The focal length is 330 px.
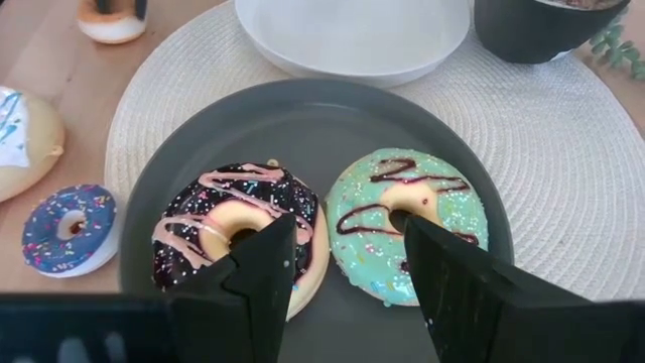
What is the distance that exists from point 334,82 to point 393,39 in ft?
0.319

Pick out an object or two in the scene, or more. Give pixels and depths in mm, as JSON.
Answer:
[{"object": "dark grey round plate", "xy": [191, 151], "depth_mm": 196}]

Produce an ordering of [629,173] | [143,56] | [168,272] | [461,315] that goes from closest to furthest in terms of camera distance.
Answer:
[461,315]
[168,272]
[629,173]
[143,56]

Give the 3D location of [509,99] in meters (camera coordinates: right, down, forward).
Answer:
(0.145, -0.063, 0.250)

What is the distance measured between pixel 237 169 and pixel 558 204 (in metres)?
0.196

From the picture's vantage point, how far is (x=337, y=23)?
286 millimetres

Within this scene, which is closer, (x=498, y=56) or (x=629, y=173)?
(x=629, y=173)

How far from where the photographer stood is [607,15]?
0.724 ft

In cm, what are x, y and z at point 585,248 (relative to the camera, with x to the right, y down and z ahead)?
(15.4, 4.0, 18.8)

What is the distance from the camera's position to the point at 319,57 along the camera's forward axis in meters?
0.259

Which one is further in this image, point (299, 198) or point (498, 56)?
point (498, 56)

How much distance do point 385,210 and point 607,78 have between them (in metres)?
0.254

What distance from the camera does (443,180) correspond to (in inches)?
6.59

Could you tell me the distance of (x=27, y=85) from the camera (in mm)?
237

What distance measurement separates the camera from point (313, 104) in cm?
22.2

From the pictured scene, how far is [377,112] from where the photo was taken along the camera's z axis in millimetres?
219

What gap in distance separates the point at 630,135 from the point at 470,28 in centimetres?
14.9

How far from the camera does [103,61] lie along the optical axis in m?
0.254
